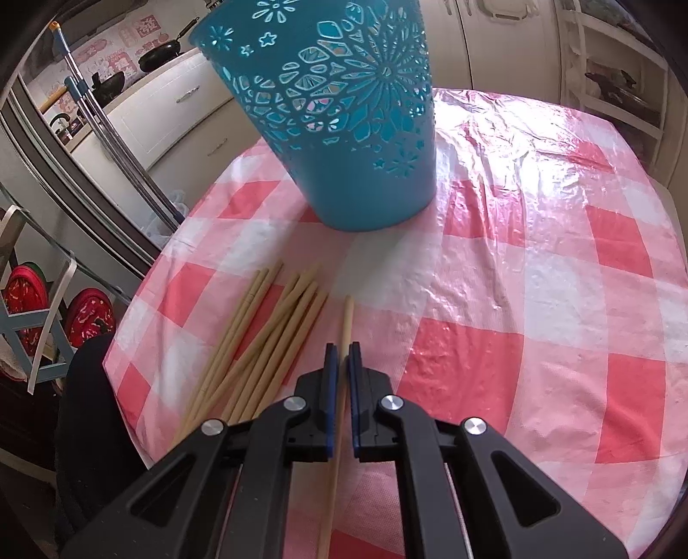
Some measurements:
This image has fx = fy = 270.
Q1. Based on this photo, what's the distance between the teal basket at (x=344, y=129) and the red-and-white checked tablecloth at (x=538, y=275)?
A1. 13 cm

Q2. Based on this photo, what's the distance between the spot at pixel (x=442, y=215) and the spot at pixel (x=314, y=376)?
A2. 13 cm

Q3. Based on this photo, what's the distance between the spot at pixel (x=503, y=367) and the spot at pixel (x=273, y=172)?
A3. 27 cm

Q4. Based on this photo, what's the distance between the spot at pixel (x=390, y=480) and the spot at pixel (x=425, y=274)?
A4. 11 cm

